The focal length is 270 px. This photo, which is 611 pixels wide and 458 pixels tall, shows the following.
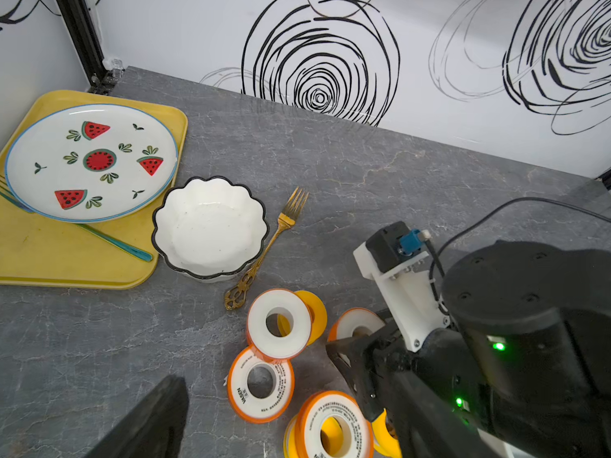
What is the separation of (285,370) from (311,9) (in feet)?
1.721

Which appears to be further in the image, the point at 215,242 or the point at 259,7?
the point at 259,7

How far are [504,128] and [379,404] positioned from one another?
0.654 metres

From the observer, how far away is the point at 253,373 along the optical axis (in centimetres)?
30.5

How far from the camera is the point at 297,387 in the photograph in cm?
31.1

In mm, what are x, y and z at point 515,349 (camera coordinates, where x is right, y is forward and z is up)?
(93, 128, -51)

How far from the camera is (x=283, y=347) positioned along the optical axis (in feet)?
0.911

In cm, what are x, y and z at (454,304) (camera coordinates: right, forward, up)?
(7.7, 14.8, -3.7)

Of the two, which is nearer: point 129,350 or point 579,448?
point 579,448

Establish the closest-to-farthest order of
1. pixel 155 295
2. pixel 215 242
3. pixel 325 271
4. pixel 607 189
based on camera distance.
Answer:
pixel 155 295 < pixel 215 242 < pixel 325 271 < pixel 607 189

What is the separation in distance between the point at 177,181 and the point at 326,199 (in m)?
0.238

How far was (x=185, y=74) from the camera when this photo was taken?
0.534 meters

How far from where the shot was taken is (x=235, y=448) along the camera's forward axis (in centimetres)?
26.8

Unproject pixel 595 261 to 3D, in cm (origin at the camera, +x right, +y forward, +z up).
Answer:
(12.4, 12.5, -1.3)

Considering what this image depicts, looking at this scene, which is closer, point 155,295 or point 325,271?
point 155,295

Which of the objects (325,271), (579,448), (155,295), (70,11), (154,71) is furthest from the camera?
(154,71)

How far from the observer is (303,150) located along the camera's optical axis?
0.509 m

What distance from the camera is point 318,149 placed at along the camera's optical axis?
1.701ft

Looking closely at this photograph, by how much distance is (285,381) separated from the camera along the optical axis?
0.948 feet

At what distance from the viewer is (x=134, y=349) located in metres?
0.285

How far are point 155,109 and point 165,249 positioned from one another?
0.270m

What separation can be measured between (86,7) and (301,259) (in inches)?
21.24

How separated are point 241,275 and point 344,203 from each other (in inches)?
8.30
